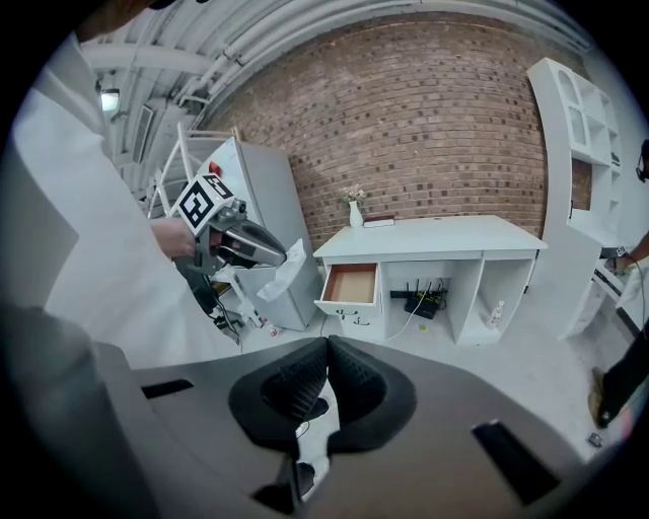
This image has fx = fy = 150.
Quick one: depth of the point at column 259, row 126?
Looking through the camera, the point at column 259, row 126 is about 1.293 m away.
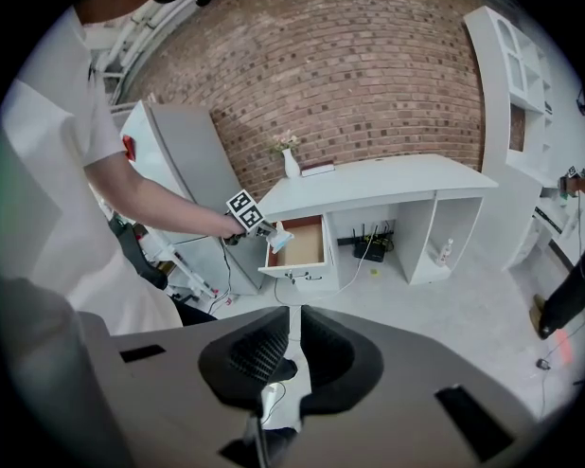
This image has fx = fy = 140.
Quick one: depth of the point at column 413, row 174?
Looking through the camera, the point at column 413, row 174 is about 0.590 m away.
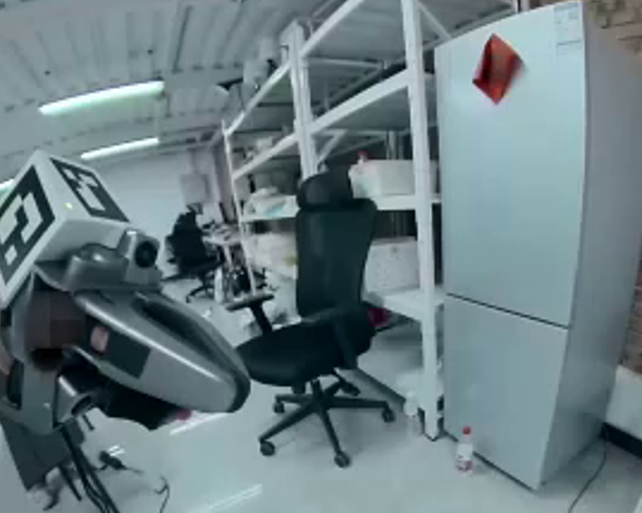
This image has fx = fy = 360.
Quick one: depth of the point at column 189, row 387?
Looking through the camera, the point at column 189, row 387 is about 0.198 m away.
